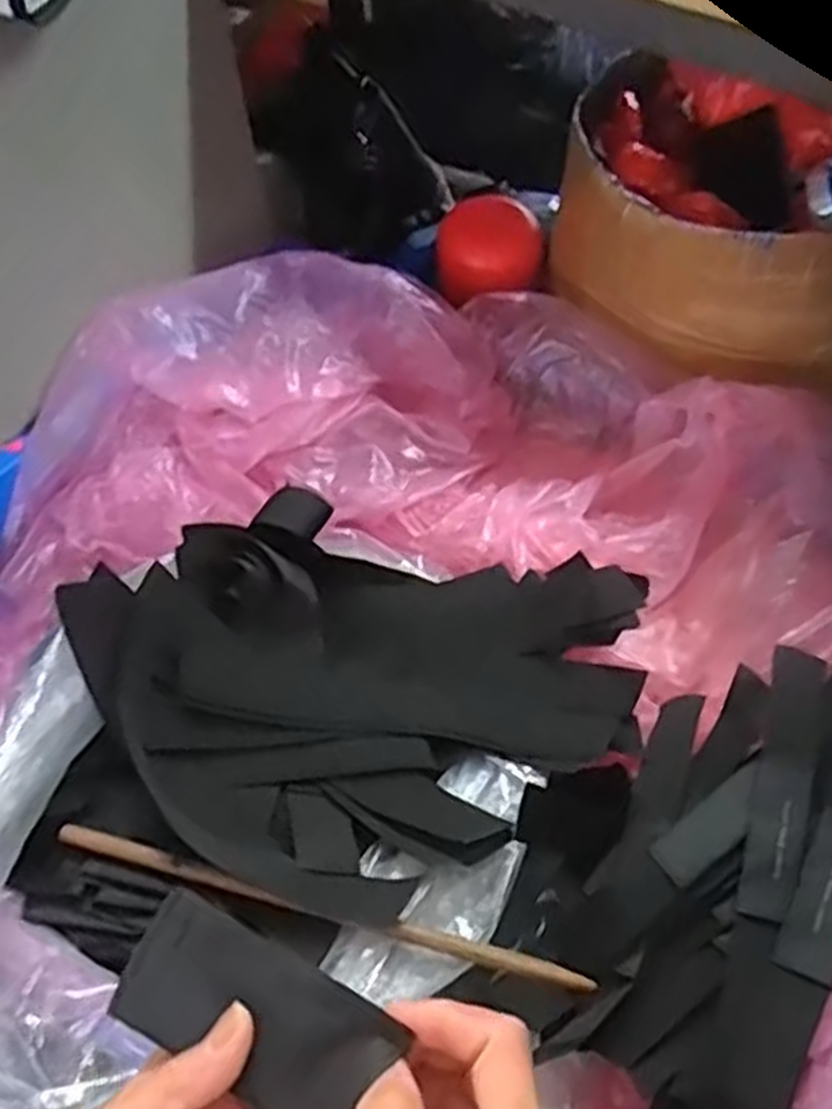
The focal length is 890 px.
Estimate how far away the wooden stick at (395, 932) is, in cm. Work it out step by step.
Endpoints: (60, 835), (597, 989)
Actual span ≈ 35.2 cm
Apparent span = √((597 - 60)² + (989 - 835)²) = 559 px
Depth = focal length · actual span / apparent span = 890 · 35.2 / 559 = 56.0 cm
